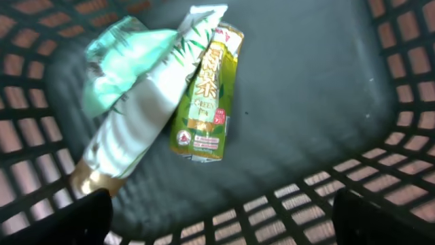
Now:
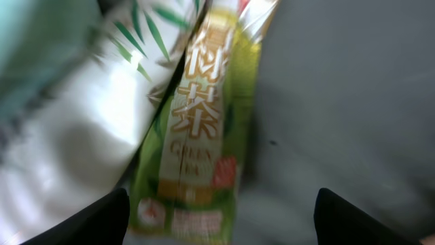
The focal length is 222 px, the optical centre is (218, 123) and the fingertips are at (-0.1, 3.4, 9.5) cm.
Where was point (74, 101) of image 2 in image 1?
[150, 81]
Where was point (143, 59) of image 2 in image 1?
[185, 61]
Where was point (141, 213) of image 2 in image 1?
[178, 139]
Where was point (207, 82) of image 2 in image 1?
[212, 72]
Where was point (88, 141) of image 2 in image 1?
[154, 100]
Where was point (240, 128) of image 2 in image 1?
[227, 98]
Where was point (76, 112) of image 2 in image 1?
[151, 86]
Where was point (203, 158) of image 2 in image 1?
[210, 107]
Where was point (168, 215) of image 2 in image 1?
[193, 137]
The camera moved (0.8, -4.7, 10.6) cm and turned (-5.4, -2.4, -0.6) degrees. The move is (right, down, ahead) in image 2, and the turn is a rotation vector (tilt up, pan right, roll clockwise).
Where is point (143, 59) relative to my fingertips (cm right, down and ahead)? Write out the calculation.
Same point in image 1: (185, 61)
Lens distortion: small
With the camera's turn undone = (185, 61) rotated by (5.4, 2.4, 0.6) degrees = (194, 38)
Shift in x = 194 - 143 = 51 px
Pixels from centre = 194 - 218 = -24 px
Depth = (focal length * move right - pixels from centre * move ahead) / shift = (222 * 0.8 - (-24) * 10.6) / 51 = (177.6 - (-254.4)) / 51 = 432 / 51 = 8.5 cm
Right of the camera = (x - centre x) * depth / focal length = (143 - 218) * 8.5 / 222 = -2.9 cm
Down from the camera = (y - centre y) * depth / focal length = (59 - 123) * 8.5 / 222 = -2.5 cm
From the fingertips = (right, down, depth) - fingertips = (-2.9, -2.5, 8.5) - (-0.1, 3.4, 9.5) = (-2.8, -5.9, -1.0) cm
Between the fingers? no
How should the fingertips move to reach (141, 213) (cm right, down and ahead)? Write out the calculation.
Same point in image 1: (178, 139)
Lens distortion: small
With the camera's turn undone = (178, 139) rotated by (5.4, 2.4, 0.6) degrees = (188, 118)
Shift in y = 118 - 213 = -95 px
Pixels from centre = 118 - 123 = -5 px
Depth = (focal length * move down - pixels from centre * move ahead) / shift = (222 * (-4.7) - (-5) * 10.6) / (-95) = (-1043.4 - (-53)) / (-95) = -990.4 / (-95) = 10.4 cm
Right of the camera = (x - centre x) * depth / focal length = (141 - 218) * 10.4 / 222 = -3.6 cm
Down from the camera = (y - centre y) * depth / focal length = (213 - 123) * 10.4 / 222 = 4.2 cm
From the fingertips = (right, down, depth) - fingertips = (-3.6, 4.2, 10.4) - (-0.1, 3.4, 9.5) = (-3.5, 0.8, 0.9) cm
Between the fingers? maybe
